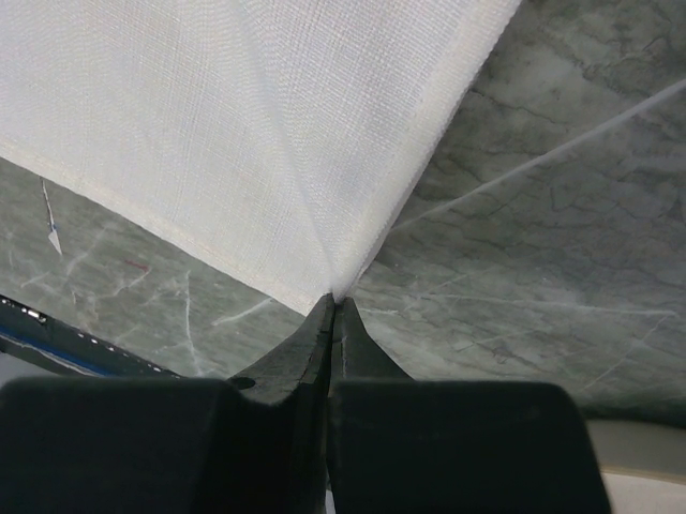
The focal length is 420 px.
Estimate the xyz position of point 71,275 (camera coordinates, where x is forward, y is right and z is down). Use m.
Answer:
(0.259, -0.174, 0.013)

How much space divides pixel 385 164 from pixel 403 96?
0.022 metres

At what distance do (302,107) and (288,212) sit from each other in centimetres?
4.4

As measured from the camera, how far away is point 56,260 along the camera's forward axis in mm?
251

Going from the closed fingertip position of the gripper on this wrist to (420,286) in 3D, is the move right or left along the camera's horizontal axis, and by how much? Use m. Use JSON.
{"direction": "right", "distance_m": 0.035}

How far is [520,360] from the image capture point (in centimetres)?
19.8

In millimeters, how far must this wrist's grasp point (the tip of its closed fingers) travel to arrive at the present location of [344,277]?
12

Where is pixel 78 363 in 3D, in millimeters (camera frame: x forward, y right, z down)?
(368, -240, 96)

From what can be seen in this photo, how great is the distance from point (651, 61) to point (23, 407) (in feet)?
0.434

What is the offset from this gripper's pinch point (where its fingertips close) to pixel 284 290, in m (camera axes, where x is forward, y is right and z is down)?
(0.048, -0.026, -0.002)

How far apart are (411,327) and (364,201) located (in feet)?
0.275

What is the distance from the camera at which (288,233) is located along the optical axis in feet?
0.553

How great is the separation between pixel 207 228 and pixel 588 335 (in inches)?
6.62

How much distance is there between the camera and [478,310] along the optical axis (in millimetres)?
180

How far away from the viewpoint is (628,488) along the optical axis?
18.5 centimetres

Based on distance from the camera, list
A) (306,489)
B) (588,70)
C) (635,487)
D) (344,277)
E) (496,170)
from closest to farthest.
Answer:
(306,489)
(588,70)
(496,170)
(344,277)
(635,487)

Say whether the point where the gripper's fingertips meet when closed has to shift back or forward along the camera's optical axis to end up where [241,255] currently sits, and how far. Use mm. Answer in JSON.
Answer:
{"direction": "forward", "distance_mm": 41}

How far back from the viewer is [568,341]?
179 mm

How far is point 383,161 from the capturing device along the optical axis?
13.0 cm

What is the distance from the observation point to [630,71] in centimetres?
10.2

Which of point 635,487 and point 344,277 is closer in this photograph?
point 344,277

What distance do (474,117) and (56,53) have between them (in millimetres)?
140

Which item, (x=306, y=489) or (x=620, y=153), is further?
(x=620, y=153)

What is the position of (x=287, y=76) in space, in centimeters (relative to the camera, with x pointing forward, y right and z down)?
(12.2, -1.8, -5.2)

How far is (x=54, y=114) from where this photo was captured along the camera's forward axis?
16.2 centimetres

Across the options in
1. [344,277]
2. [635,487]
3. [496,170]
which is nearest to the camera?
[496,170]
